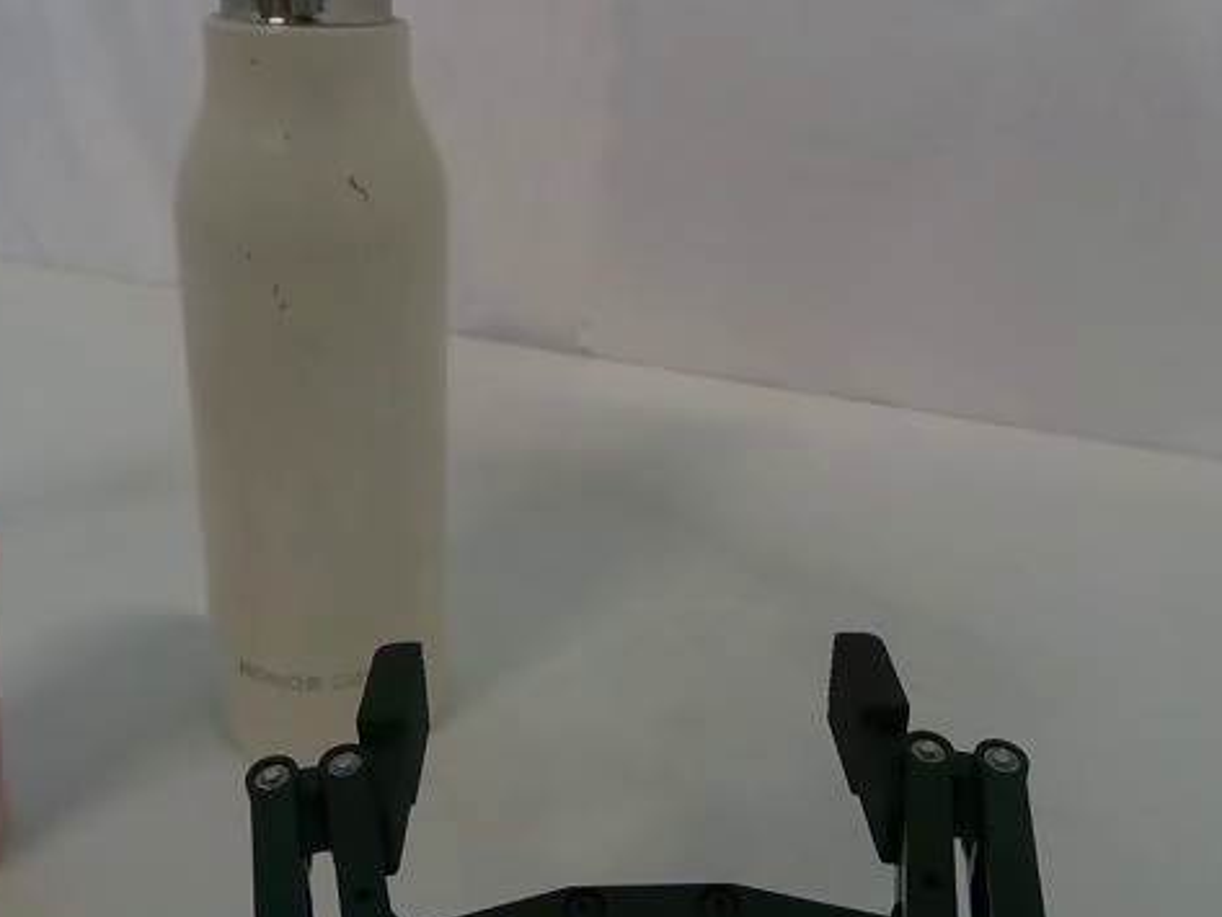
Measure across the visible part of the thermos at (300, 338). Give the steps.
Real size ≈ 6.7 cm
Edges: (184, 338), (445, 338)
Size in the image = 445 - 184 = 261 px
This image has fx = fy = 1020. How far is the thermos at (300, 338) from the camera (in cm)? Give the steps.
Distance = focal length · real size / size in the image = 1020 · 6.7 / 261 = 26.2 cm
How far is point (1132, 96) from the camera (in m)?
0.473
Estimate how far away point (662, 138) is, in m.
0.538
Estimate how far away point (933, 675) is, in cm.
35.3
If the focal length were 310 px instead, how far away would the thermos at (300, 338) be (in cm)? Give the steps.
Distance = focal length · real size / size in the image = 310 · 6.7 / 261 = 8.0 cm
